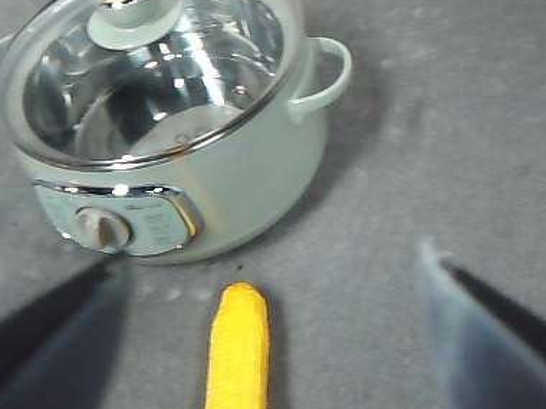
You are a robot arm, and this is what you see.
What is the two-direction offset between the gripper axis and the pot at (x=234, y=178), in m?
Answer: 0.036 left, 0.112 down
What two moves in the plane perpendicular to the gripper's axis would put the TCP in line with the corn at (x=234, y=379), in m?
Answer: 0.033 left, 0.217 down
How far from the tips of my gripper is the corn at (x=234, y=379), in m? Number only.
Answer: 0.312
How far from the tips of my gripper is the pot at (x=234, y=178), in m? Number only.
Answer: 0.320
